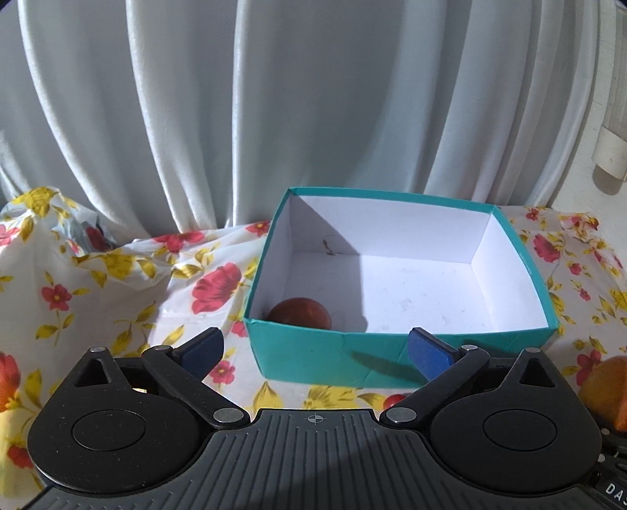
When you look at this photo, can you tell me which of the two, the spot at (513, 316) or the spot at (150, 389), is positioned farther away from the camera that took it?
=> The spot at (513, 316)
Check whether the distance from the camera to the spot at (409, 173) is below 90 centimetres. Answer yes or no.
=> Yes
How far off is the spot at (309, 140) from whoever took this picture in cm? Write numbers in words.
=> Forty centimetres
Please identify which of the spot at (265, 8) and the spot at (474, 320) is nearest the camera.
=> The spot at (265, 8)
